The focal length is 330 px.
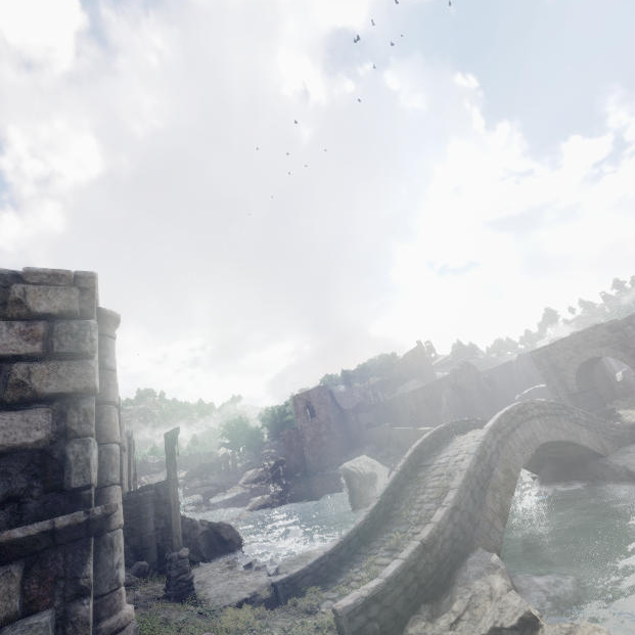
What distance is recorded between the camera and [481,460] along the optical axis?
35.6ft

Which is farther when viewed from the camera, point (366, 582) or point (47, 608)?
point (366, 582)

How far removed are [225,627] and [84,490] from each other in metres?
5.74

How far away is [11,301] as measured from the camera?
4.95 meters

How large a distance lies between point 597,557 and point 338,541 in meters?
8.24

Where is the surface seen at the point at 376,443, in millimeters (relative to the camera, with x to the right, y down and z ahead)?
(8022, 17037, 44097)

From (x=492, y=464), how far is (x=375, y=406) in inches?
1795

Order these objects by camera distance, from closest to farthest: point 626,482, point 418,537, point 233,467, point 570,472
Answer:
point 418,537 → point 626,482 → point 570,472 → point 233,467

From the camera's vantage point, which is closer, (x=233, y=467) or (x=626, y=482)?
(x=626, y=482)

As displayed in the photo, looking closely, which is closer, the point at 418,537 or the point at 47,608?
the point at 47,608

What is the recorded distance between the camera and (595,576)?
31.4 ft

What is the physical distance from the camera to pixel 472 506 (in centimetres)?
984

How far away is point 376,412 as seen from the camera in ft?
178

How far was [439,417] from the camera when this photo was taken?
4601 cm

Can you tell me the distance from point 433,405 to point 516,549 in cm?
3541

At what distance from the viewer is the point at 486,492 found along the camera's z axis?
10.3 m

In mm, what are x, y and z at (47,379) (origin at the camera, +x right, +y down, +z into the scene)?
(-3890, 909, 4742)

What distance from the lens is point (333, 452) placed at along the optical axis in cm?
4660

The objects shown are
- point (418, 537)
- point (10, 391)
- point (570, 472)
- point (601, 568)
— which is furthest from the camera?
point (570, 472)

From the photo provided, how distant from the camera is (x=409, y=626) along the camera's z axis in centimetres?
697

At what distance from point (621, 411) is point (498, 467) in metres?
20.7

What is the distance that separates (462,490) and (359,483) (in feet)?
73.7

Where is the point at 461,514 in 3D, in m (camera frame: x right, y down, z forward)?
(4.21, 5.77, 9.52)
